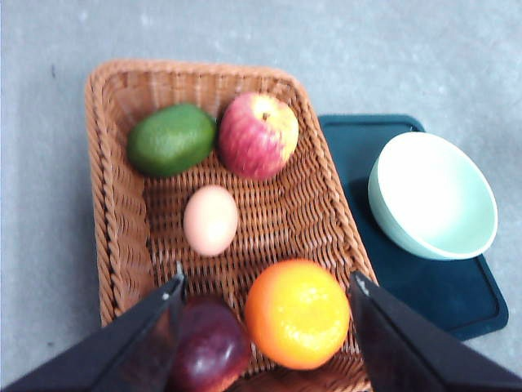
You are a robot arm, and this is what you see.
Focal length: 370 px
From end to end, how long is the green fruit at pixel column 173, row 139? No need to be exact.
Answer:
About 8 centimetres.
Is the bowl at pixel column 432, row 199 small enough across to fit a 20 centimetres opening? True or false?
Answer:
True.
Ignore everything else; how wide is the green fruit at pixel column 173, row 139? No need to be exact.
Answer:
About 5 centimetres.
